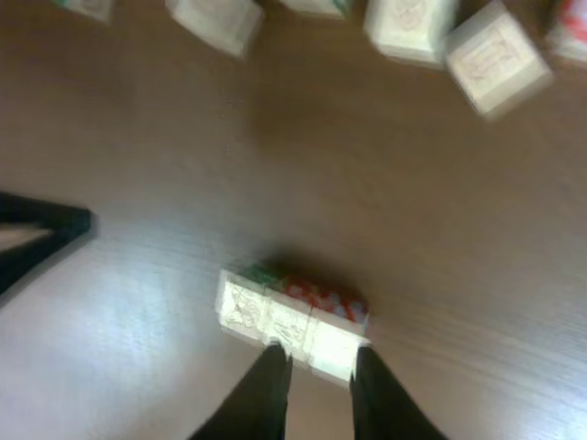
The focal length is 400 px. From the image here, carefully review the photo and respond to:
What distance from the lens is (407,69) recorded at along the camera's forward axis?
0.692 ft

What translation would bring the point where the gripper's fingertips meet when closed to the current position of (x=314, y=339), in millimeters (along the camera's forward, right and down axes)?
(135, 7, 35)

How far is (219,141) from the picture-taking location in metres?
0.264

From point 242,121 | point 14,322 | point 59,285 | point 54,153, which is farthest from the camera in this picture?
point 14,322

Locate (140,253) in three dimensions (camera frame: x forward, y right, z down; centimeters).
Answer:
(30.8, -11.5, 2.5)

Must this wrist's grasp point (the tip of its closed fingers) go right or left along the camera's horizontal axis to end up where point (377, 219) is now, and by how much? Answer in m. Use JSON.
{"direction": "right", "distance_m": 0.044}

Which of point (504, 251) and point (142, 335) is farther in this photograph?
point (142, 335)

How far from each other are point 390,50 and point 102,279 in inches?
10.90

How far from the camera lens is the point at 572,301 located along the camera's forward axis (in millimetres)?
201

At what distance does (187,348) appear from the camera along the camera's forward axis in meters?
0.309

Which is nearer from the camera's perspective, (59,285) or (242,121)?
(242,121)

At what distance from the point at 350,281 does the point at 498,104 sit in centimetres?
13.0

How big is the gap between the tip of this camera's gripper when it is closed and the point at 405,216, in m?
0.149

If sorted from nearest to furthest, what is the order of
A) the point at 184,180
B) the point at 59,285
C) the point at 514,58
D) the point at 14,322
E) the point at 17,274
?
the point at 514,58
the point at 17,274
the point at 184,180
the point at 59,285
the point at 14,322

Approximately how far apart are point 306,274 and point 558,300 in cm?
14.5

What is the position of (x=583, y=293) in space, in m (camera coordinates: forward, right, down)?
(0.198, 0.153, 0.039)

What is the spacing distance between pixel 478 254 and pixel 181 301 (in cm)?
21.0

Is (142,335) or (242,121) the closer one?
(242,121)

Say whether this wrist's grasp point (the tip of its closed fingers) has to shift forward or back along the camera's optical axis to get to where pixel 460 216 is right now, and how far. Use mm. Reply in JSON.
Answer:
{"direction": "forward", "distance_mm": 120}

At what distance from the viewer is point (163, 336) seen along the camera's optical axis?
31.6 centimetres

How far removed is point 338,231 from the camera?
244 millimetres

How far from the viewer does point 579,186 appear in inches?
7.49

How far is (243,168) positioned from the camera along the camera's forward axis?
10.26 inches

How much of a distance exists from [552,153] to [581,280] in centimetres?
6.9

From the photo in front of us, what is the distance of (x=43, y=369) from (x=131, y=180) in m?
0.219

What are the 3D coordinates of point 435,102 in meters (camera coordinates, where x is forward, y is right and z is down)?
(0.209, 0.077, -0.064)

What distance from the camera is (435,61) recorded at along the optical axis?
0.645 ft
